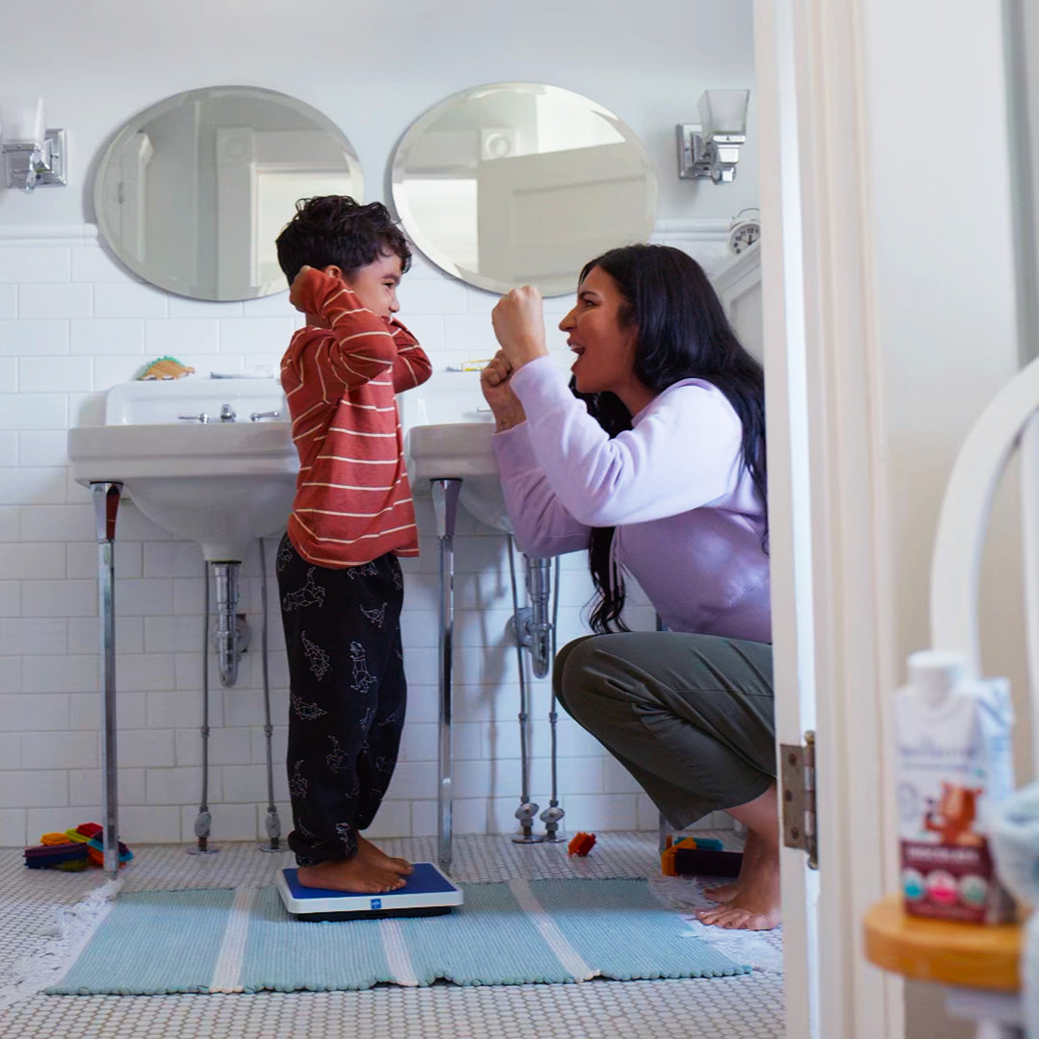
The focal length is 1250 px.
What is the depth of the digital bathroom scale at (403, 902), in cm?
201.4
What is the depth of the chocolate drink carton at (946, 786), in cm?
70.6
